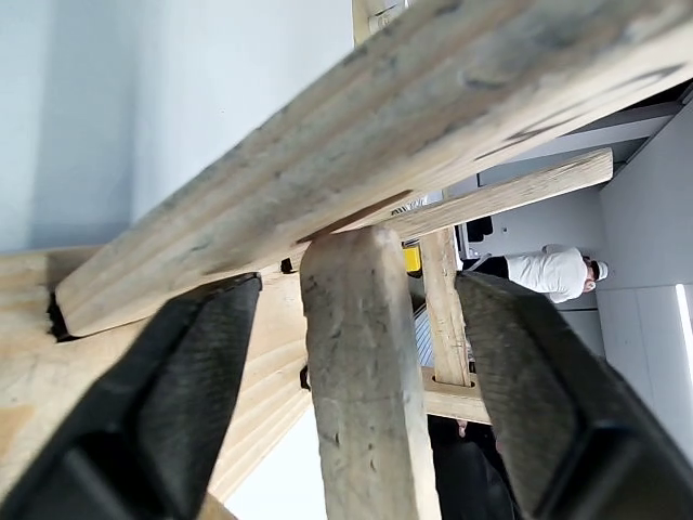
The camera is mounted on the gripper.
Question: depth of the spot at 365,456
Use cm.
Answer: Around 8.1 centimeters.

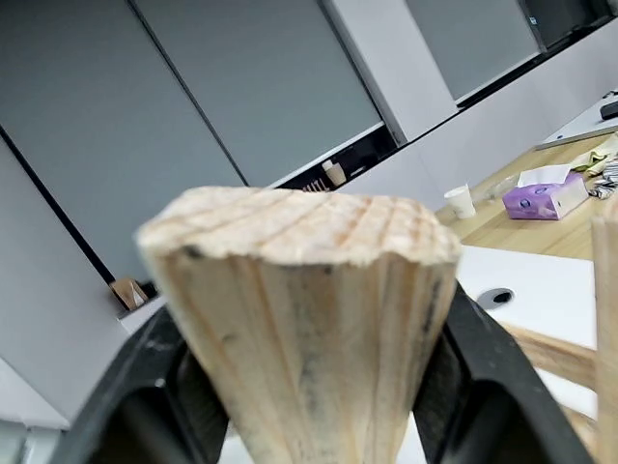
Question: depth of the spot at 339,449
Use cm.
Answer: Around 7.0 centimeters.

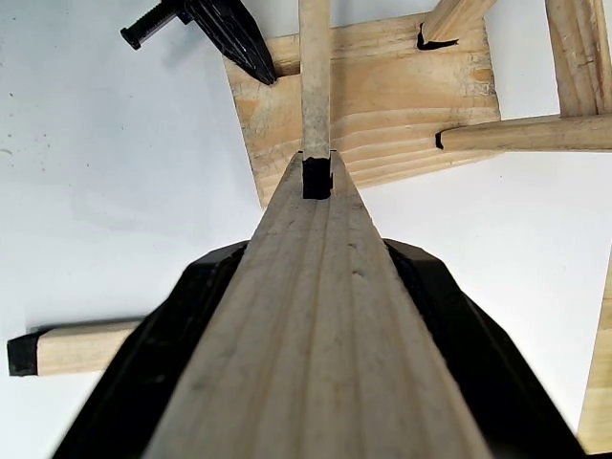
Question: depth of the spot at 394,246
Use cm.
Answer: Around 8.4 centimeters.

